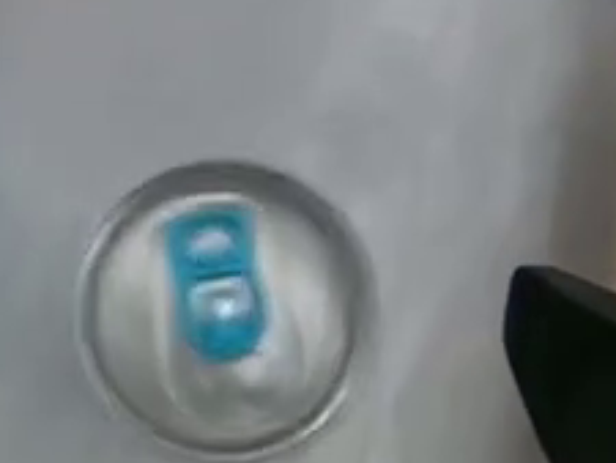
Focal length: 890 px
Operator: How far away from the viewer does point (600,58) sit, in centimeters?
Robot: 32.7
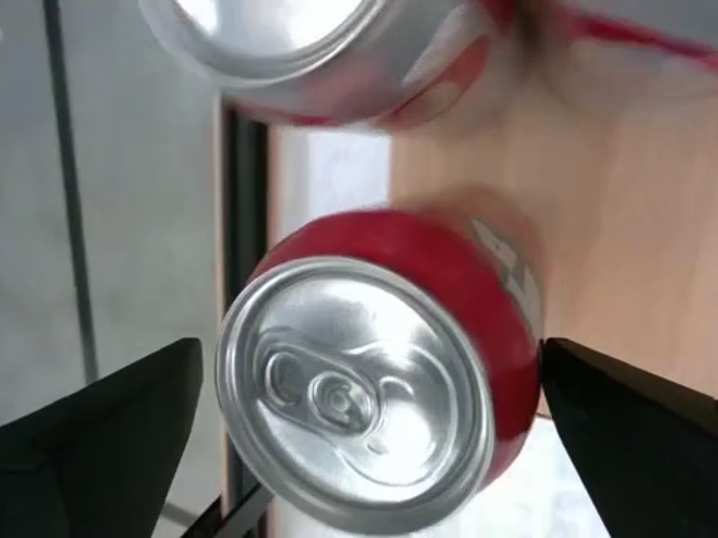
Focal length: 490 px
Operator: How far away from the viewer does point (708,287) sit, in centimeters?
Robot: 16.5
